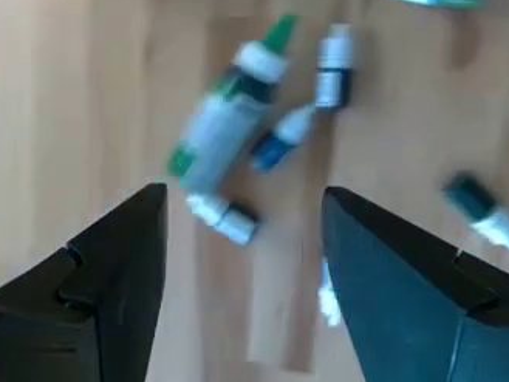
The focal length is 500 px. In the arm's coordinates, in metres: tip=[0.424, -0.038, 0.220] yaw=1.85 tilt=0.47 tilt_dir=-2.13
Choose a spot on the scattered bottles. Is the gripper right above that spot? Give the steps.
Scattered bottles: at (328, 75)
Going straight down, the gripper lands at: (335, 152)
Gap right in the image ≈ -0.002 m
Gap up in the image ≈ 0.046 m
Image right, in the arm's axes = (cos(yaw), sin(yaw)) = (cos(1.85), sin(1.85)) = (-0.276, 0.961)
Image up, in the arm's axes = (-sin(yaw), cos(yaw)) = (-0.961, -0.276)
Move = gap right · image right + gap up · image up = -0.002 · (-0.276, 0.961) + 0.046 · (-0.961, -0.276) = (-0.044, -0.015) m
New position = tip + move = (0.424, -0.038) + (-0.044, -0.015) = (0.380, -0.053) m
Distance to move = √((-0.044)² + (-0.015)²) = 0.046 m
Lined up (within 0.02 m)? 0.046 ≥ 0.02, so no
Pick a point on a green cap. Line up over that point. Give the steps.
Green cap: at (280, 34)
Going straight down, the gripper lands at: (335, 152)
Gap right in the image ≈ -0.029 m
Gap up in the image ≈ 0.070 m
Image right, in the arm's axes = (cos(yaw), sin(yaw)) = (cos(1.85), sin(1.85)) = (-0.276, 0.961)
Image up, in the arm's axes = (-sin(yaw), cos(yaw)) = (-0.961, -0.276)
Move = gap right · image right + gap up · image up = -0.029 · (-0.276, 0.961) + 0.070 · (-0.961, -0.276) = (-0.059, -0.047) m
New position = tip + move = (0.424, -0.038) + (-0.059, -0.047) = (0.365, -0.085) m
Distance to move = √((-0.059)² + (-0.047)²) = 0.075 m
Lined up before the move (within 0.02 m)? 0.075 ≥ 0.02, so no
